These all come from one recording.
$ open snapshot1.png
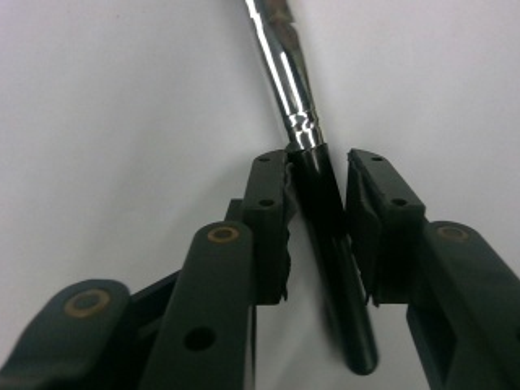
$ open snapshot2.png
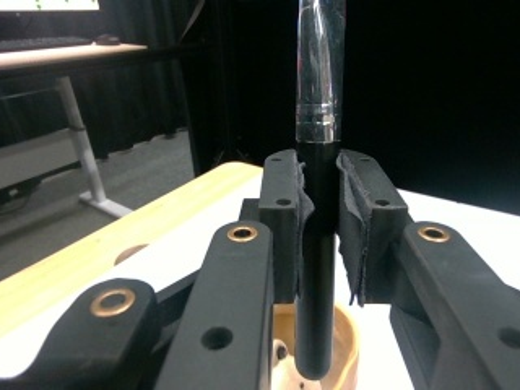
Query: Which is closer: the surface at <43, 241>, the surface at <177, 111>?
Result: surface at <43, 241>
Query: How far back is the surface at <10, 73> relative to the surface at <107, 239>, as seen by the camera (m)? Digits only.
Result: 0.51
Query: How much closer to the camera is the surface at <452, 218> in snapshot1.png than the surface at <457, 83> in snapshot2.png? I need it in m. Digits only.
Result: 0.51
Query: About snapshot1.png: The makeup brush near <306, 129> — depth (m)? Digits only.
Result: 0.10
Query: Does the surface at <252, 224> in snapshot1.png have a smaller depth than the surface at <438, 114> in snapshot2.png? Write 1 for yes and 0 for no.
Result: 1
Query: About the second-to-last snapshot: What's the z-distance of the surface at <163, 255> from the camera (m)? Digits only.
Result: 0.11
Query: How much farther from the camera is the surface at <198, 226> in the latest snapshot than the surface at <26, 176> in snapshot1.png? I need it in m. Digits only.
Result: 0.29
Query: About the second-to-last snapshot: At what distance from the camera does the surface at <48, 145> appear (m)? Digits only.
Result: 0.11
